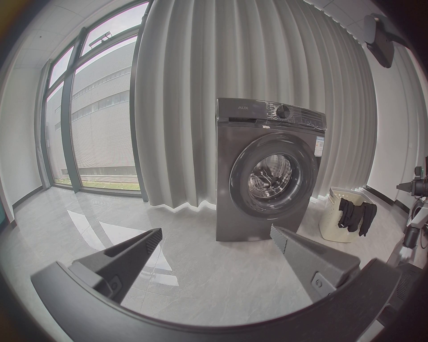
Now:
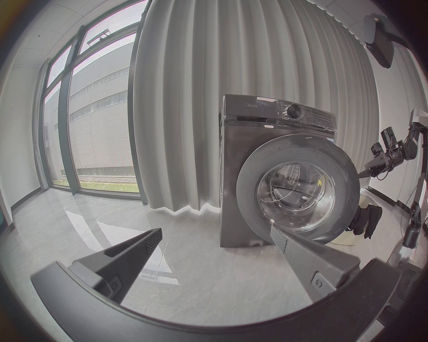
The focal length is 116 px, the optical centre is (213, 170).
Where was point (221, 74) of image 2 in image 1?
[217, 77]
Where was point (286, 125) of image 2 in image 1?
[277, 125]
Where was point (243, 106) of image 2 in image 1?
[234, 108]
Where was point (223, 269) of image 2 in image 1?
[218, 261]
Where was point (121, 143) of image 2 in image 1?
[123, 142]
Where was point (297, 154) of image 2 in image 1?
[286, 152]
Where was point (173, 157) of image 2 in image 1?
[173, 155]
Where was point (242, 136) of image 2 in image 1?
[234, 135]
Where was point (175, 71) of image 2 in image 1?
[175, 74]
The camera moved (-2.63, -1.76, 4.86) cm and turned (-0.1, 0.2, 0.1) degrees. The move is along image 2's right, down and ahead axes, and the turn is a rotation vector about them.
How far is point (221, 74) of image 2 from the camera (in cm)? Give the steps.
Same point in image 1: (217, 77)
Lens distortion: too large to triangulate
Depth by eye ≈ 67.4 cm
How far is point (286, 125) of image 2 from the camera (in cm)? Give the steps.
Same point in image 1: (277, 125)
Lens distortion: too large to triangulate
Depth by eye ≈ 41.1 cm
